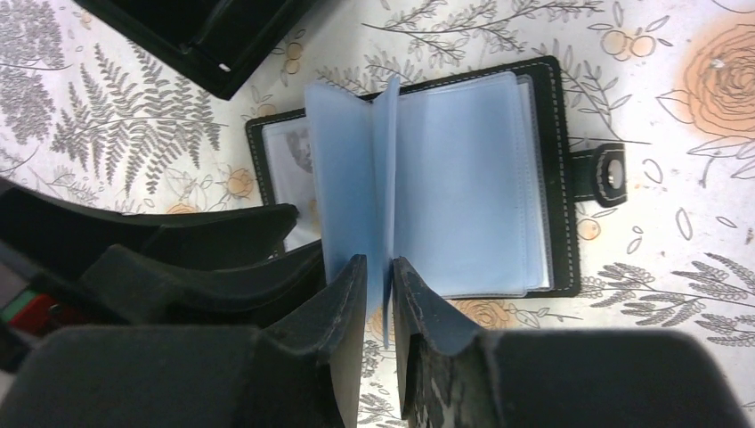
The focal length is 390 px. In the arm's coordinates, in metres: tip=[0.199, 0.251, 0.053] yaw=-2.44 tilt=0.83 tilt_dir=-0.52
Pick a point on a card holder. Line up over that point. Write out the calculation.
Card holder: pixel (556, 178)
Going straight down, the gripper lands at: (381, 264)
Error right in the picture ≈ 0.064 m
Error up in the picture ≈ 0.032 m
Picture right, in the arm's axes = (cos(yaw), sin(yaw)) = (cos(-2.44), sin(-2.44)) = (-0.764, -0.645)
Picture up, in the arm's axes = (-sin(yaw), cos(yaw)) = (0.645, -0.764)
Move = error right × picture right + error up × picture up = 0.064 × (-0.764, -0.645) + 0.032 × (0.645, -0.764) = (-0.028, -0.066) m
New position = tip + move = (0.199, 0.251) + (-0.028, -0.066) = (0.171, 0.185) m
Distance to move = √((-0.028)² + (-0.066)²) = 0.072 m
Lined up already (within 0.02 m)? 0.072 ≥ 0.02, so no
